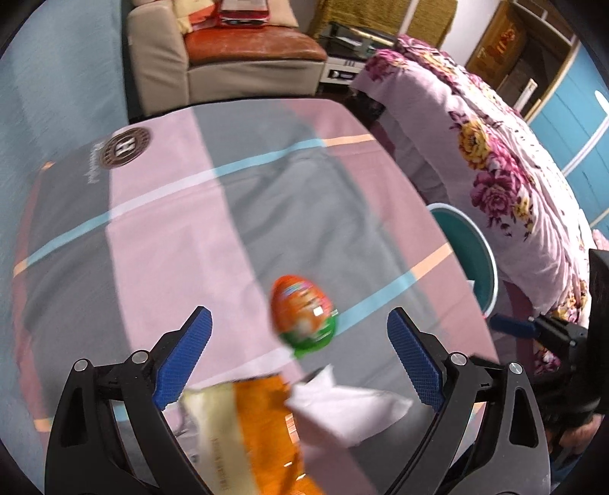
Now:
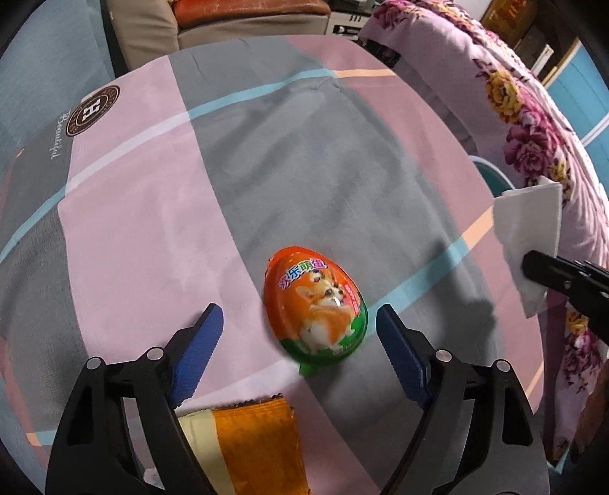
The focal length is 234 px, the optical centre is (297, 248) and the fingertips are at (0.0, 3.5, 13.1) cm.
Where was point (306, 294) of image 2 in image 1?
[295, 304]
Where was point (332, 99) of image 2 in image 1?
[320, 167]
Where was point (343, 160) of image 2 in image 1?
[326, 217]
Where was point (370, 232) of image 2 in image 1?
[340, 267]
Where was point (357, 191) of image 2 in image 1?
[334, 239]
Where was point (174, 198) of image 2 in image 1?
[206, 237]
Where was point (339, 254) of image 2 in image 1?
[319, 280]
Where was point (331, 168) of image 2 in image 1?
[317, 222]
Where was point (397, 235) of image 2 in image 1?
[360, 269]
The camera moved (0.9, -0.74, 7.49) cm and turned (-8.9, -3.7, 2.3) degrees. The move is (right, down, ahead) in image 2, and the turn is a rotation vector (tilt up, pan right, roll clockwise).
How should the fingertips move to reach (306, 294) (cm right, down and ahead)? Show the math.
In image 1: (295, 304)
Lens distortion: small
Corrected for the turn = (295, 304) rotated by (8.9, 3.7, -2.3) degrees = (311, 266)
Parallax in y = 266 - 294 = -28 px
Pixels from centre = 266 - 248 = 18 px
Depth = (focal length * move down - pixels from centre * move ahead) / parallax = (234 * (-0.74) - 18 * 7.49) / (-28) = (-173.16 - 134.82) / (-28) = -307.98 / (-28) = 11.0 cm
Right of the camera = (x - centre x) * depth / focal length = (306 - 297) * 11.0 / 234 = 0.4 cm
Down from the camera = (y - centre y) * depth / focal length = (294 - 248) * 11.0 / 234 = 2.2 cm
Offset = (right, down, depth) - fingertips = (0.4, 2.2, 11.0) - (0.0, 3.5, 13.1) = (0.4, -1.3, -2.1) cm
Between the fingers? maybe
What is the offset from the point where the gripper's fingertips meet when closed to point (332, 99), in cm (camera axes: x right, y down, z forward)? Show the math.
In image 1: (320, 167)
Lens distortion: too large to triangulate
Depth by eye ~ 18.0 cm
Right of the camera ~ 3.1 cm
Down from the camera ~ -13.4 cm
Offset = (right, down, depth) - fingertips = (3.1, -13.4, 18.0) - (0.0, 3.5, 13.1) = (3.1, -16.9, 4.9) cm
Between the fingers? no
